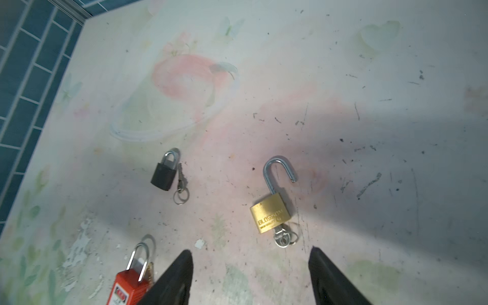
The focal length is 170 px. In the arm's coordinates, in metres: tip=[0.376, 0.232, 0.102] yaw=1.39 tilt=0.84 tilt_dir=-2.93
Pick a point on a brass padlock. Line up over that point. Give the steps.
Brass padlock: pixel (270, 213)
Going straight down, the gripper lands at: (281, 238)
Error right in the picture ≈ -0.007 m
Error up in the picture ≈ 0.022 m
Picture right, in the arm's axes = (cos(yaw), sin(yaw)) = (cos(1.39), sin(1.39)) = (0.180, 0.984)
Picture up, in the arm's axes = (-sin(yaw), cos(yaw)) = (-0.984, 0.180)
Move = error right × picture right + error up × picture up = -0.007 × (0.180, 0.984) + 0.022 × (-0.984, 0.180) = (-0.023, -0.003) m
New position = tip + move = (0.376, 0.232) + (-0.023, -0.003) = (0.353, 0.229) m
Length of the move = √((-0.023)² + (-0.003)²) = 0.023 m
Already lined up (within 0.02 m)? 0.023 ≥ 0.02, so no
